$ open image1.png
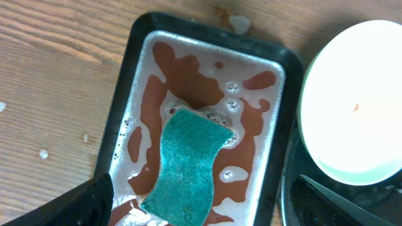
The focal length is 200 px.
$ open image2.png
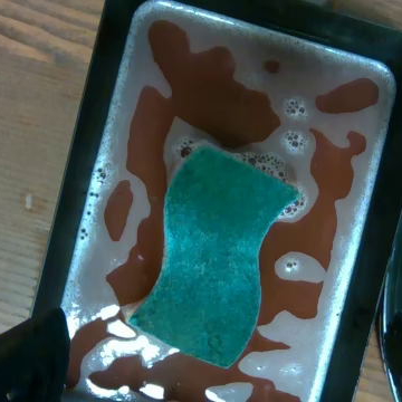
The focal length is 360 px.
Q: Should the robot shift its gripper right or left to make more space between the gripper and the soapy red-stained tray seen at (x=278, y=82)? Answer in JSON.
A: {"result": "left"}
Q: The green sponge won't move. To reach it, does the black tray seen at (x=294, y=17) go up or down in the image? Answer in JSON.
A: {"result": "down"}
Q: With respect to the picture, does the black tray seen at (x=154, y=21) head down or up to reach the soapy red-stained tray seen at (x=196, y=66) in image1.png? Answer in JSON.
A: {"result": "down"}
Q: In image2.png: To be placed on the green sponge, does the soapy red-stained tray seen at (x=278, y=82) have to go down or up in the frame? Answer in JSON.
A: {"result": "down"}
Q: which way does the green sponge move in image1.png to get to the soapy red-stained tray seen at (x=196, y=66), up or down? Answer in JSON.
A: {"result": "up"}
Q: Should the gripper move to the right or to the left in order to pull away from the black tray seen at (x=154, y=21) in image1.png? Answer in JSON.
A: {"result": "right"}
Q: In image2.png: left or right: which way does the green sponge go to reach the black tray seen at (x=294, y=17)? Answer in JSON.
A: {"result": "right"}
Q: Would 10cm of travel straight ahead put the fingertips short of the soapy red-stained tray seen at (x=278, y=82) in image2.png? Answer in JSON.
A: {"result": true}
